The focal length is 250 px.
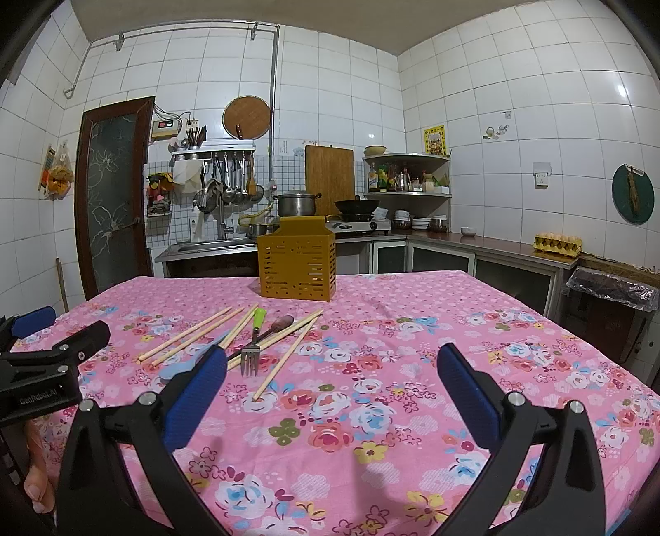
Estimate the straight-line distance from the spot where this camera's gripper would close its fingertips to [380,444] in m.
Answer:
0.12

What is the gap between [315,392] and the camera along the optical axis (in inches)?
9.31

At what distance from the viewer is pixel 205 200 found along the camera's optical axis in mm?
1284

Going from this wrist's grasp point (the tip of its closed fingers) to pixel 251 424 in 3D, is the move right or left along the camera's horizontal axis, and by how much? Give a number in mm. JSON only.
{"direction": "left", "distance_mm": 71}

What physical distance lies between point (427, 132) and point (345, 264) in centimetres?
150.8

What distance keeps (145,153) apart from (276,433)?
74.54 inches

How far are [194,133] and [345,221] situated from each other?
1243 millimetres

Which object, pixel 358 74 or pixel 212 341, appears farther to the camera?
pixel 358 74

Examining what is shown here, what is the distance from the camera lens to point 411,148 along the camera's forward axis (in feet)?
7.12

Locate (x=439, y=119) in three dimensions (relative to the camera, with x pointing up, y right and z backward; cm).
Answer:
(132.5, 95.5, -179.7)

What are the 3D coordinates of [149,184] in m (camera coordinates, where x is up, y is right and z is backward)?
(0.528, -1.107, -1.200)

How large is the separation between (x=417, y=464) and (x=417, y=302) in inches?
14.18

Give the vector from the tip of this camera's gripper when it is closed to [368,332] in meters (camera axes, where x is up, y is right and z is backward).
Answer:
(-0.054, 0.054, -0.236)

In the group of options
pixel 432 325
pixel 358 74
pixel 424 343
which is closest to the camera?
pixel 424 343

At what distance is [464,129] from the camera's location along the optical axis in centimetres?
160.4

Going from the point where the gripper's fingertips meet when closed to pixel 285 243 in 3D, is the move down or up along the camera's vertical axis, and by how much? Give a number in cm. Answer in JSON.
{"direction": "up", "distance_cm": 9.1}

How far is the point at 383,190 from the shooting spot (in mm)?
2003

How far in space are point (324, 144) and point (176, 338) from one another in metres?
1.91

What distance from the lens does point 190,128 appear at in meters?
1.35

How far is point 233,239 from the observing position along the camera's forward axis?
1.55 m

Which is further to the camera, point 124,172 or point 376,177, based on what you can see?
point 376,177

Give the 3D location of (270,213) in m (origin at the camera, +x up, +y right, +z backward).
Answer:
(0.412, -0.432, -1.775)

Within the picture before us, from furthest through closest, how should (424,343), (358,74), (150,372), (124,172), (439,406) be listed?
1. (358,74)
2. (124,172)
3. (424,343)
4. (150,372)
5. (439,406)

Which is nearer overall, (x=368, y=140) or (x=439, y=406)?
(x=439, y=406)

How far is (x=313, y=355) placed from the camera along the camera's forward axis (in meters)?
0.31

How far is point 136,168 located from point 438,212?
7.841 feet

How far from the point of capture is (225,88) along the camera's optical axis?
1407 millimetres
